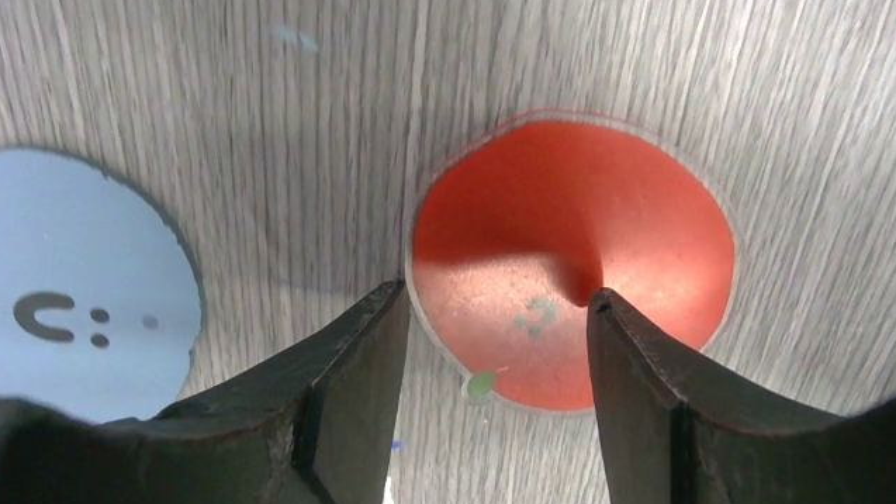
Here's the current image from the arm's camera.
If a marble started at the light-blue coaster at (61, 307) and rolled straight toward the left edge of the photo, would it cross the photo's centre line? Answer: No.
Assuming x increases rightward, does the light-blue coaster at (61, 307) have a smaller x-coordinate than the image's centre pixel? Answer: Yes.
